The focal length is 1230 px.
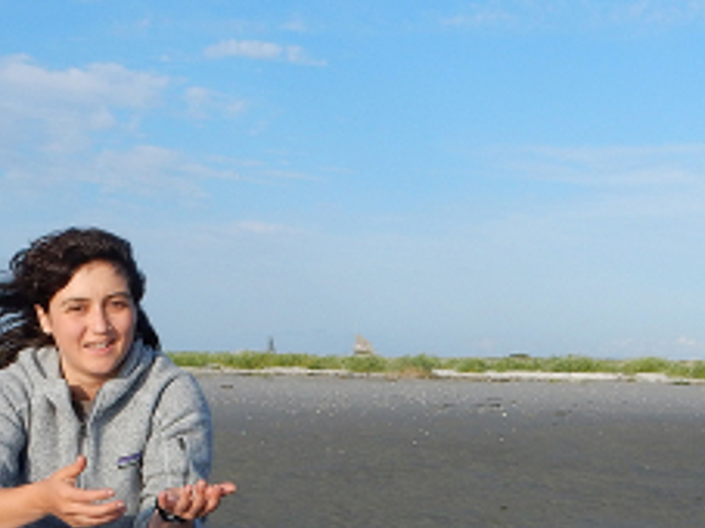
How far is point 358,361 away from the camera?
1532 inches

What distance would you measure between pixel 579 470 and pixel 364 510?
3839mm

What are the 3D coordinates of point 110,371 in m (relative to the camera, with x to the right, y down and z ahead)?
(-0.78, 0.35, 4.08)

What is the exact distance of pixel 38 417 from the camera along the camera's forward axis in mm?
4082

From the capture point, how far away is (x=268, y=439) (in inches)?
601

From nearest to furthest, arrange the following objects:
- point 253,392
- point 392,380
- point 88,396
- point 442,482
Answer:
point 88,396
point 442,482
point 253,392
point 392,380

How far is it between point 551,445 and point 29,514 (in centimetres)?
1232

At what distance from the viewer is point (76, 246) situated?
4.09m

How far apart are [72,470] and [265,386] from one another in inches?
980

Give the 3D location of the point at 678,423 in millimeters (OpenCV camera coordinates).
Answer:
(5091, 2500, 18853)

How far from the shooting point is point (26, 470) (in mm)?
4109

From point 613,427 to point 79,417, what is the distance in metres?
14.8

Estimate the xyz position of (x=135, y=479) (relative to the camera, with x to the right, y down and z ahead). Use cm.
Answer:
(-70, 70, 406)

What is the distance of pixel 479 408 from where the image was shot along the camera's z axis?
855 inches

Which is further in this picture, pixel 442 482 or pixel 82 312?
pixel 442 482

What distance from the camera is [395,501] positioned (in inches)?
401

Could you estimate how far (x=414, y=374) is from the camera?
36.0 m

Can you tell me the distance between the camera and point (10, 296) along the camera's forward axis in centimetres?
438

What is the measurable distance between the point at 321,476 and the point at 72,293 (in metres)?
7.88

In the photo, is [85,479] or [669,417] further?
[669,417]

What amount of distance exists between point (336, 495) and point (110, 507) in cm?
725

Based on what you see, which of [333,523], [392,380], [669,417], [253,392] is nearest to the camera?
[333,523]

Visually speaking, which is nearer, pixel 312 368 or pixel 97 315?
pixel 97 315
